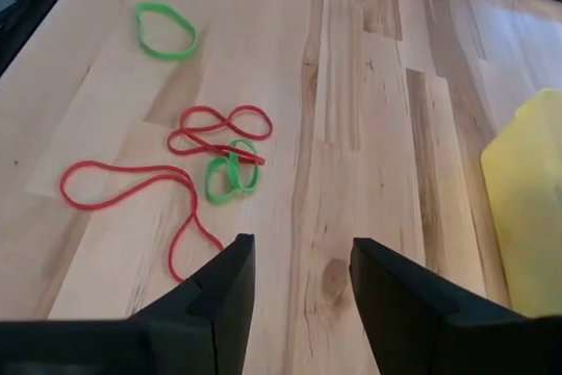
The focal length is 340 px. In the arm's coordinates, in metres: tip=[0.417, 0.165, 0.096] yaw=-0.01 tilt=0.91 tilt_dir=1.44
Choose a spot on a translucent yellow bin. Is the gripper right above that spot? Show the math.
Translucent yellow bin: at (544, 150)
Where the gripper would land: (266, 310)
Offset right in the picture ≈ 0.178 m
Offset up in the picture ≈ 0.098 m
Picture right, in the arm's axes = (cos(yaw), sin(yaw)) = (cos(-0.01), sin(-0.01)) = (1.000, -0.010)
Picture up, in the arm's axes = (-sin(yaw), cos(yaw)) = (0.010, 1.000)
Move = offset right · picture right + offset up · picture up = 0.178 · (1.000, -0.010) + 0.098 · (0.010, 1.000) = (0.179, 0.096) m
Goal = tip + move = (0.417, 0.165) + (0.179, 0.096) = (0.596, 0.261) m
Length of the move = √(0.179² + 0.096²) = 0.203 m
Lined up (within 0.02 m)? 0.203 ≥ 0.02, so no
